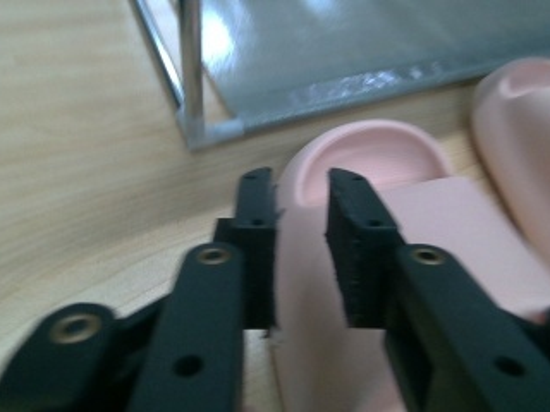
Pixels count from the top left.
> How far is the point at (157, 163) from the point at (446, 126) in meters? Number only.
0.200
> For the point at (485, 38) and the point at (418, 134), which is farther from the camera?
point at (485, 38)
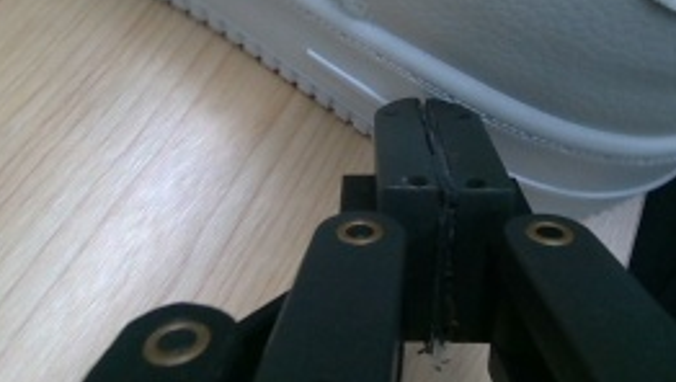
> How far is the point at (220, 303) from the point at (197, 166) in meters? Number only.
0.030
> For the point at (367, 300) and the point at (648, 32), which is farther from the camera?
point at (648, 32)
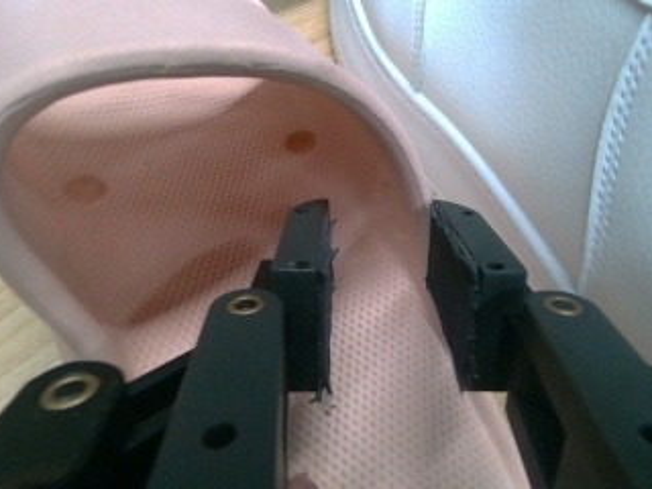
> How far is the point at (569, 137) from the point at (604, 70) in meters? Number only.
0.016
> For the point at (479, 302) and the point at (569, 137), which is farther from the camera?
point at (569, 137)
